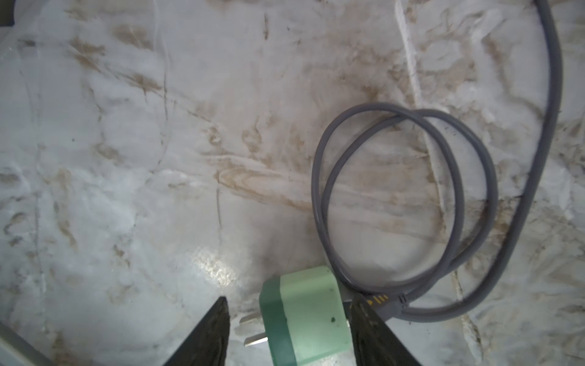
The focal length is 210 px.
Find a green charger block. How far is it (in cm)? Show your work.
Pixel: (301, 306)
Edges: (265, 327), (342, 307)
Span in the image = sqrt((342 - 265)^2 + (327 - 307)^2) = 80 px
True span ≈ 4.2 cm
Depth = focal length * true span / span in the image = 210 * 4.2 / 80 = 11.0 cm
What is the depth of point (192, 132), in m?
0.13
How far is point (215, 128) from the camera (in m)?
0.13
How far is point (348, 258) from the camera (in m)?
0.13
